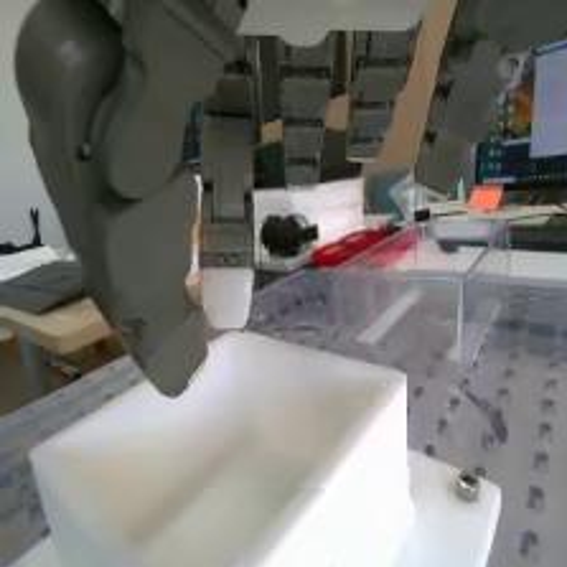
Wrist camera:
> Of the surface at x=410, y=430 and the surface at x=542, y=85, which has the smaller depth?
the surface at x=410, y=430
> Check whether the distance from the camera to the surface at x=420, y=499 exceeds 38 cm. Answer yes or no.
no
> From the camera, how far is the surface at x=136, y=461?
around 15.3 cm
> Which is the more distant of the surface at x=293, y=525 and the surface at x=34, y=283?
the surface at x=34, y=283
> I need the actual distance from the surface at x=420, y=499 to the surface at x=153, y=408, not the on-screen one.
around 12.7 cm
> Tell me the distance from the viewpoint to the surface at x=153, y=408.
around 16.2 cm
> Find the real distance, not the image one, between the surface at x=136, y=461 and the surface at x=542, y=85.
around 112.7 cm
> What's the length of the vector from the surface at x=34, y=283 to the surface at x=293, y=525?
around 95.3 cm
